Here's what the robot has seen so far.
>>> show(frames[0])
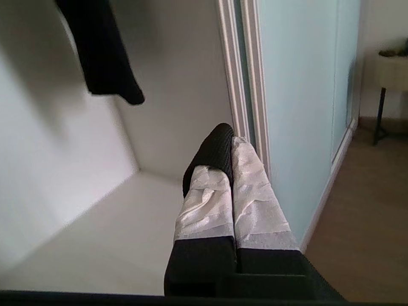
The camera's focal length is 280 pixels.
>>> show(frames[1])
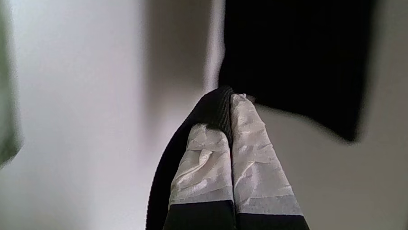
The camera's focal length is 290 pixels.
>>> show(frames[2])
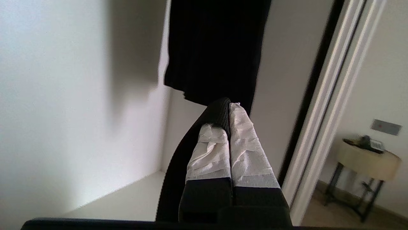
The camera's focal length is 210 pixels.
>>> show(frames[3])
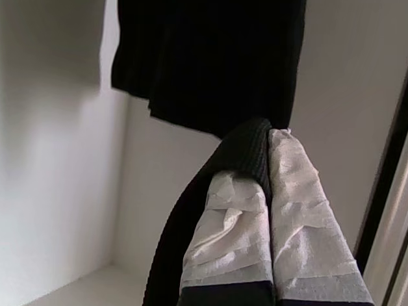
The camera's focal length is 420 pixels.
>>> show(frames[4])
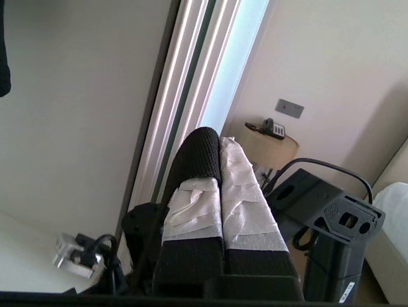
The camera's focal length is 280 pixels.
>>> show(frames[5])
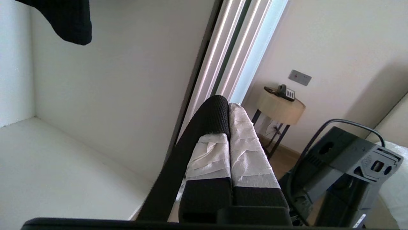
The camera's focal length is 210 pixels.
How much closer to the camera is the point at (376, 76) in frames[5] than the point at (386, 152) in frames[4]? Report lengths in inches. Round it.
12 inches
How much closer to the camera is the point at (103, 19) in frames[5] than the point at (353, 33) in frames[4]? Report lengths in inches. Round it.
57 inches
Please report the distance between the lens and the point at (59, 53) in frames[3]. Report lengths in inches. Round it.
25 inches
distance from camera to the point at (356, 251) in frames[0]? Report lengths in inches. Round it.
50 inches
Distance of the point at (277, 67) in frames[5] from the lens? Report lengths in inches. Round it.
80 inches
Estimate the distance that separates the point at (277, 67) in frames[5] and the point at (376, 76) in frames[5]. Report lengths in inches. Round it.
33 inches
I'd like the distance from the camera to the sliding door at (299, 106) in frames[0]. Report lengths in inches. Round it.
36 inches
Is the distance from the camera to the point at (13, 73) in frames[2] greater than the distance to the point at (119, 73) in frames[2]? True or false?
false
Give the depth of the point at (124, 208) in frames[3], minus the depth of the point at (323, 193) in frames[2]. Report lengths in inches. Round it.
-47 inches
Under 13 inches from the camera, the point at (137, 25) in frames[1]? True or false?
false
